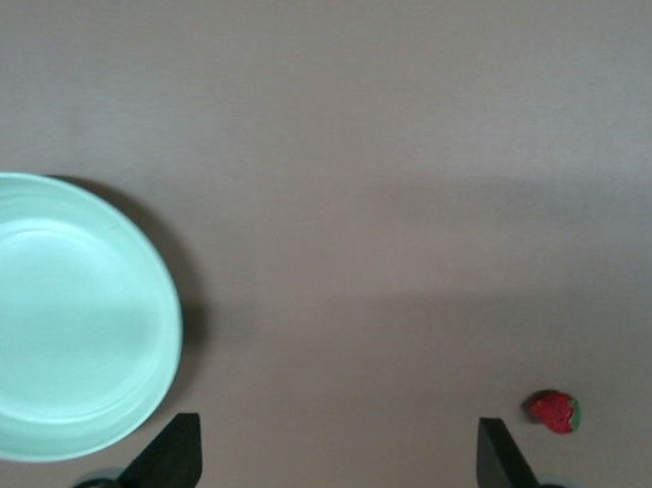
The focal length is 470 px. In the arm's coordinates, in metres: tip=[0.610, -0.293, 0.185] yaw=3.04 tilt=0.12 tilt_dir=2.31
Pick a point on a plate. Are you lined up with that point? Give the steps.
Plate: at (80, 316)
Where the gripper would land: (333, 309)
Offset right in the picture: about -0.178 m
Offset up in the picture: about 0.004 m
Picture right, in the arm's axes = (cos(yaw), sin(yaw)) = (cos(3.04), sin(3.04)) = (-0.995, 0.101)
Picture up, in the arm's axes = (-sin(yaw), cos(yaw)) = (-0.101, -0.995)
Move = offset right * picture right + offset up * picture up = -0.178 * (-0.995, 0.101) + 0.004 * (-0.101, -0.995) = (0.177, -0.022) m
Goal = tip + move = (0.610, -0.293) + (0.177, -0.022) = (0.787, -0.315) m
Distance to move = sqrt(0.177^2 + (-0.022)^2) = 0.178 m
Lined up (within 0.02 m)? 0.178 >= 0.02, so no
